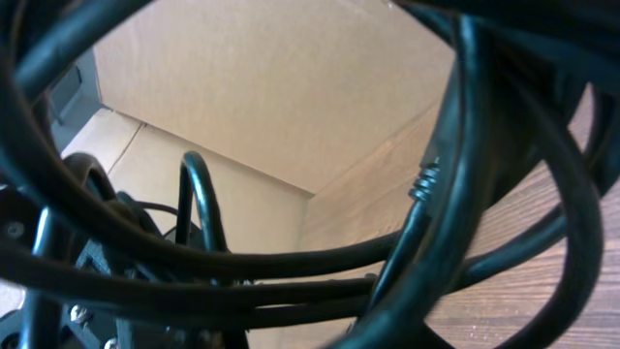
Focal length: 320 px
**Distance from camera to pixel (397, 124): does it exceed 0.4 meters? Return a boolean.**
true

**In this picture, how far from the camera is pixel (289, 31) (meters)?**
0.630 meters

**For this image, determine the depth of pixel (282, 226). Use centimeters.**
114.3 centimeters

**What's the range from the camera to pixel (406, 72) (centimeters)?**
65.3 centimeters

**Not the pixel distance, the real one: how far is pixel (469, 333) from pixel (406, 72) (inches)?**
19.1 inches

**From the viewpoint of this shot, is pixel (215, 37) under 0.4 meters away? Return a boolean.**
false

